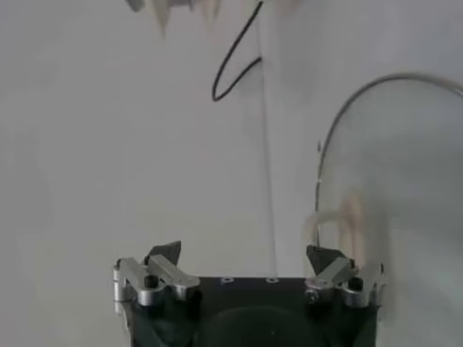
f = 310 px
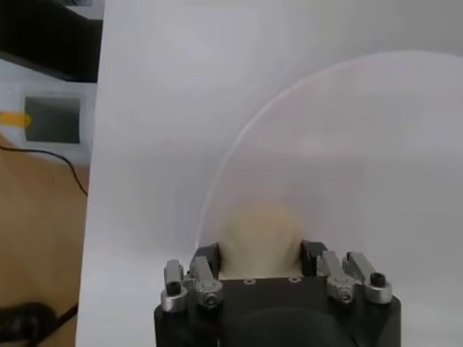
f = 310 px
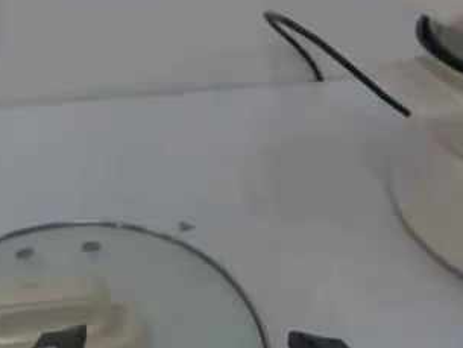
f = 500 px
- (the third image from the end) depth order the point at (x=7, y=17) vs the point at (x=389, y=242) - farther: the point at (x=7, y=17)
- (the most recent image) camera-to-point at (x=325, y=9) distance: 61.9 cm
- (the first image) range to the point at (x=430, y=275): 20.6 cm
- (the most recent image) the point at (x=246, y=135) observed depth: 55.0 cm
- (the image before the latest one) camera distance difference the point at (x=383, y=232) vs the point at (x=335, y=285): 9.5 cm
